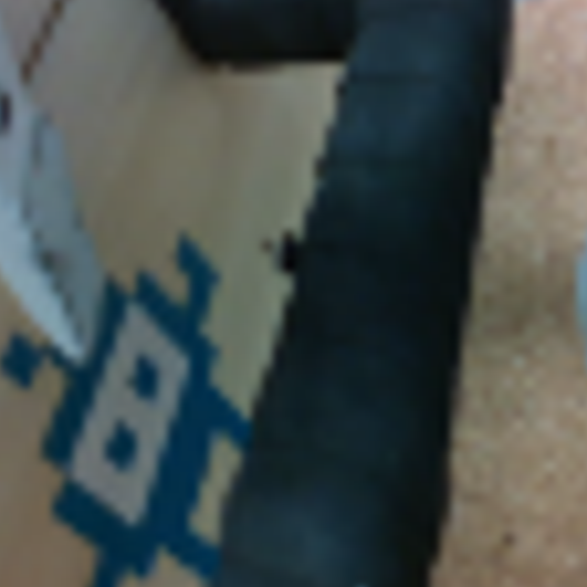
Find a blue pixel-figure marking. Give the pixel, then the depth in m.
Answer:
(141, 424), 0.225 m

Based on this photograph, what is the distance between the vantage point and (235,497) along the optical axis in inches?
6.05

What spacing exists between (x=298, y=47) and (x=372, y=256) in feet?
0.275

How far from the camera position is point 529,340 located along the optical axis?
0.323 meters

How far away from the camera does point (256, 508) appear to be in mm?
149

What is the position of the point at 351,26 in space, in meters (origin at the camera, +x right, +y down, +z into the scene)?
(0.012, -0.055, 0.225)

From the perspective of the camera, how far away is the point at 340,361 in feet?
0.517

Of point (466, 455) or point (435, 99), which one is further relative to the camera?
point (466, 455)

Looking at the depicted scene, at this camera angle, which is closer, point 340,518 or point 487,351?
point 340,518

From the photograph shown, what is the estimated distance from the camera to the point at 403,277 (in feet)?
0.542

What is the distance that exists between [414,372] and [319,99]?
0.161 m

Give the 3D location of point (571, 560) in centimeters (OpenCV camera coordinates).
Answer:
(7.2, 6.9, 28.2)

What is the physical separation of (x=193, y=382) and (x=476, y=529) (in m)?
0.101

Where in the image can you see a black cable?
(372, 330)

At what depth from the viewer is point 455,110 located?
18.3 cm

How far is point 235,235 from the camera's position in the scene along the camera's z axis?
262mm

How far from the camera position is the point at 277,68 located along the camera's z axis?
245 millimetres

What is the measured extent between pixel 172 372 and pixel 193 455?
0.019m

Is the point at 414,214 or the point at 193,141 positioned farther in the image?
the point at 193,141
